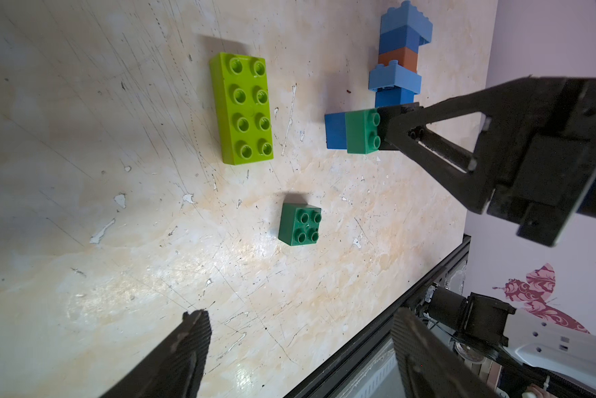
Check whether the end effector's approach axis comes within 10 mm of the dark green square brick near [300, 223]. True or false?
False
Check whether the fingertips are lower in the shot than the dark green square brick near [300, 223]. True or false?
True
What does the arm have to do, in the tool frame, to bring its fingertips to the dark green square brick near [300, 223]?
Right: 2 mm, down: 20 mm and forward: 102 mm
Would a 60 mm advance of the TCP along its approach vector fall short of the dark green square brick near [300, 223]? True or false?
True
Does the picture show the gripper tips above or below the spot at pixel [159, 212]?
Below
